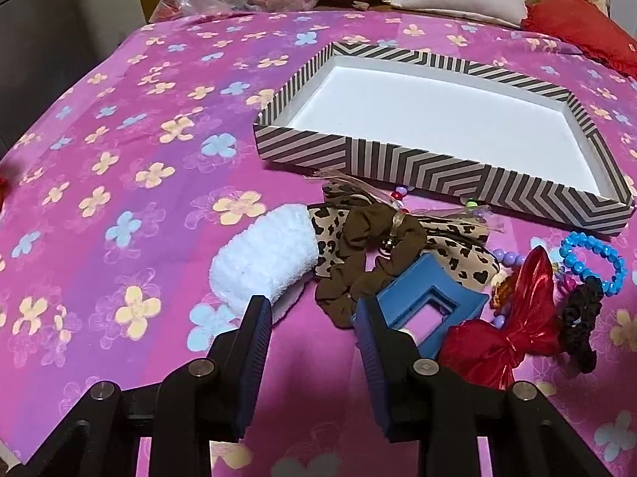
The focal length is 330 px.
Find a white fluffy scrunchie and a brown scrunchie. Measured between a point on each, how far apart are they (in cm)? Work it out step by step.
White fluffy scrunchie: at (270, 260), depth: about 18.4 cm
Brown scrunchie: at (336, 294), depth: about 19.4 cm
Difference in the image plane: about 4.3 cm
Depth difference = 19.4 - 18.4 = 1.0 cm
Straight-line distance = sqrt(difference in the image plane^2 + depth difference^2) = sqrt(4.3^2 + 1.0^2) = 4.4 cm
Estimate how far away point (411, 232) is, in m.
0.20
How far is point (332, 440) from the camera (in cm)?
15.0
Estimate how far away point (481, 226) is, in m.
0.19
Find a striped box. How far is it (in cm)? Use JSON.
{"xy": [454, 176], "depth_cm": 22.5}
